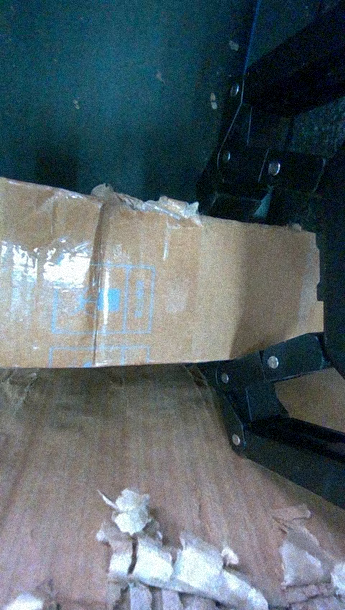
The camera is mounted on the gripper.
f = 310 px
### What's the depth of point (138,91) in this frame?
24.1 centimetres

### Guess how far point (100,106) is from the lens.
24.0 centimetres

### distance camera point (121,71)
23.5 centimetres

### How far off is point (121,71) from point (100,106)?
3.0 centimetres

